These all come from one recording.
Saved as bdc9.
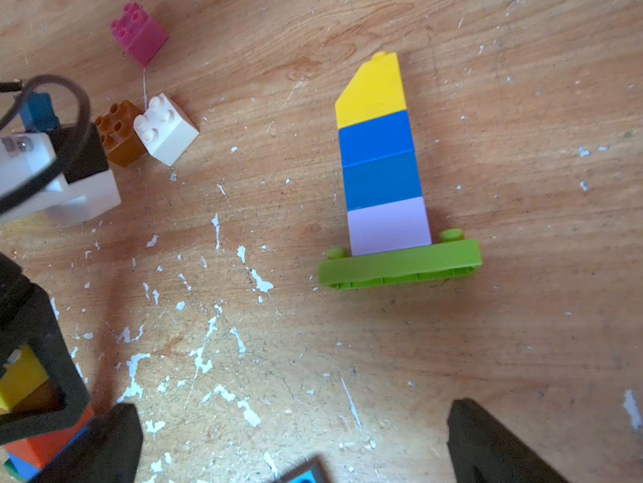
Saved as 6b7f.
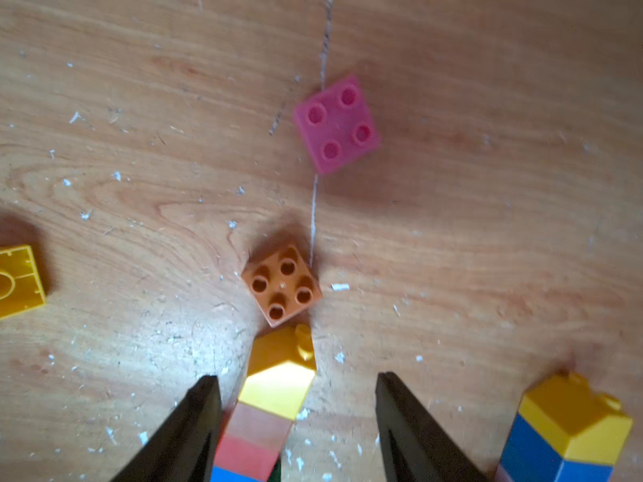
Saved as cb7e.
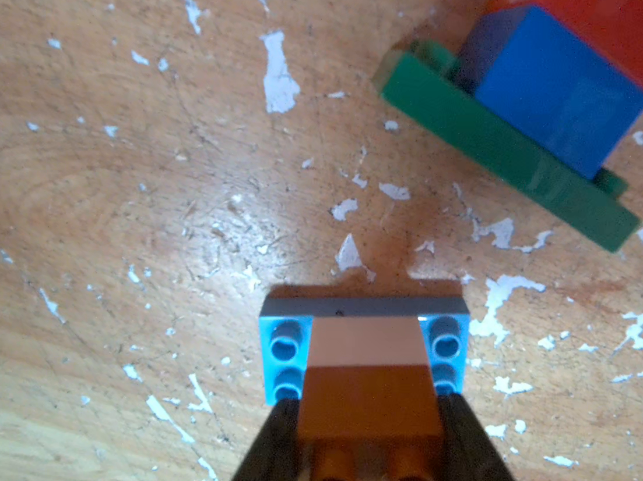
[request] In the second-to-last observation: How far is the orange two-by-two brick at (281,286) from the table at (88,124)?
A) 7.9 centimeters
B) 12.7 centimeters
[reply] B
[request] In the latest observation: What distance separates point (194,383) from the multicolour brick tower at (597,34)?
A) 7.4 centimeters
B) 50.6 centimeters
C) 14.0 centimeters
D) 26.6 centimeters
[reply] C
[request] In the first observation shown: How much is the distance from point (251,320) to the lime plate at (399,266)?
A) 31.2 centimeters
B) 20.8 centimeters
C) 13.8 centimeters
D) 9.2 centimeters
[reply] D
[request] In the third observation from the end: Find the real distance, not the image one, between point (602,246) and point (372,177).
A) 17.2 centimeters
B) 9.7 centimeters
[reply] B
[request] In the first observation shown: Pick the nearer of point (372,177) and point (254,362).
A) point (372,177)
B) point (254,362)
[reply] A
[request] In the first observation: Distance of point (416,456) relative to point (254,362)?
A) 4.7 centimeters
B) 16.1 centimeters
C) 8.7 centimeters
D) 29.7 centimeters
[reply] C
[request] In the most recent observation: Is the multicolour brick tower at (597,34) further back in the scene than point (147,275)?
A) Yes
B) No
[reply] B
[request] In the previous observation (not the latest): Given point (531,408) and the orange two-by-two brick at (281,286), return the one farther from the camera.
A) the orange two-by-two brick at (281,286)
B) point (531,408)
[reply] B
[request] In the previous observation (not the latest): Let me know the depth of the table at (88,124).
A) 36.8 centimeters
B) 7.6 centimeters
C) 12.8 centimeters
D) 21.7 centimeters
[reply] C
